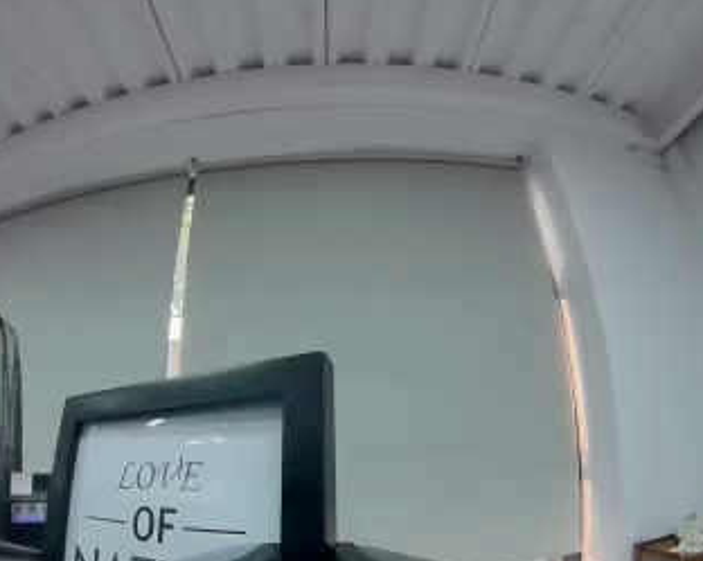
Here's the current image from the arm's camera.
### What's the distance from my viewpoint to point (120, 384), in m?
1.38 m

### What depth does the camera see point (149, 181) at, in m?
1.94 m

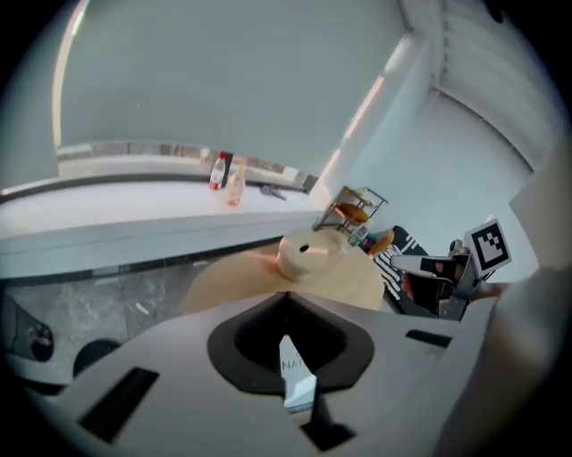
### What's the distance from my viewpoint to point (227, 158), in m?
0.68 m

### What depth does the camera see point (269, 234) at, in m?
1.08 m

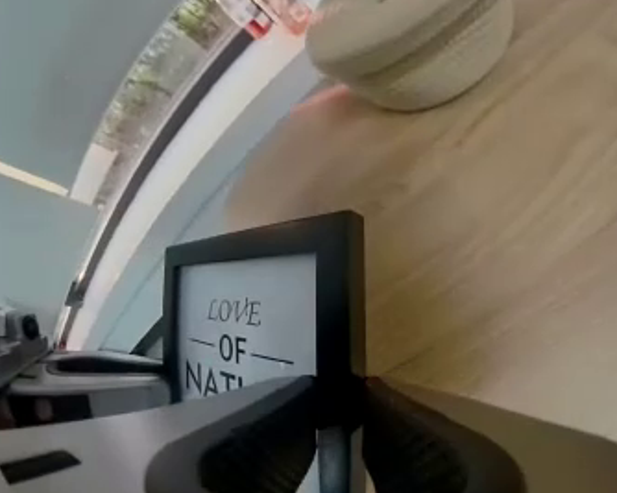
### What's the distance from my viewpoint to point (156, 266), in m?
0.97 m

### What depth does the camera see point (91, 264) at, in m?
1.22 m

